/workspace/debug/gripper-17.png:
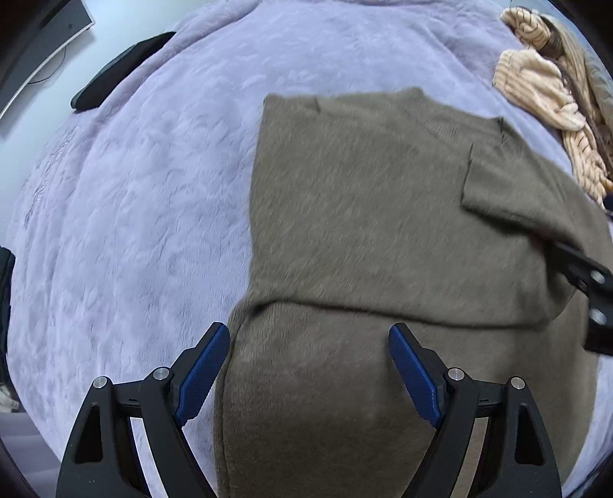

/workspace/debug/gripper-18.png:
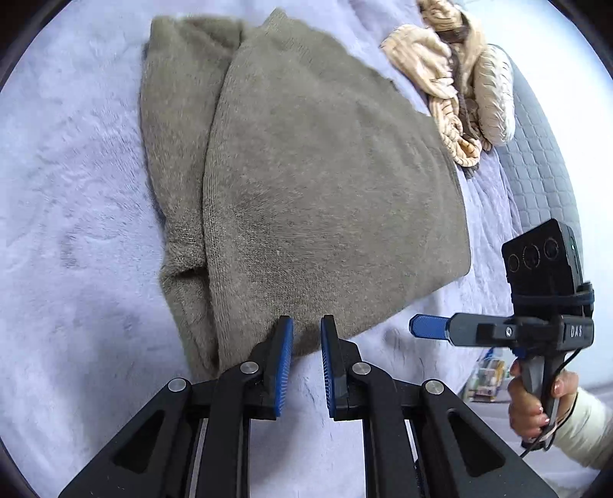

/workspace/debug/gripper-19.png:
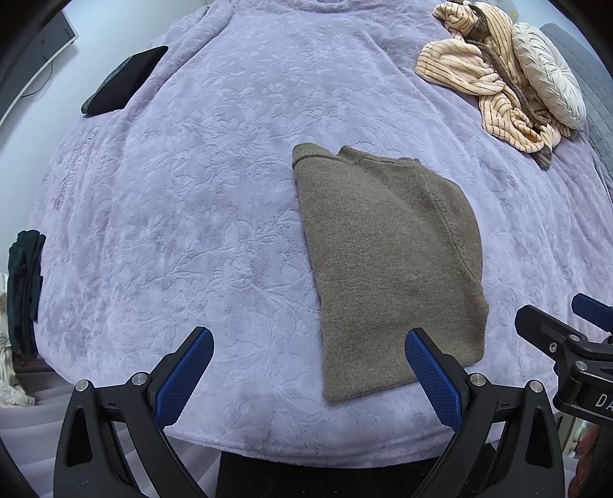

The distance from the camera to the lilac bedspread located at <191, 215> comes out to 29.0 centimeters.
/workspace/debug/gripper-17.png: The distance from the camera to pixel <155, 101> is 21.0 centimeters.
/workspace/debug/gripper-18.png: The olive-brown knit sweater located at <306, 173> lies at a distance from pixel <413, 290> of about 15.3 centimeters.
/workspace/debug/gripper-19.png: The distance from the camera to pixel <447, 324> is 22.8 centimeters.
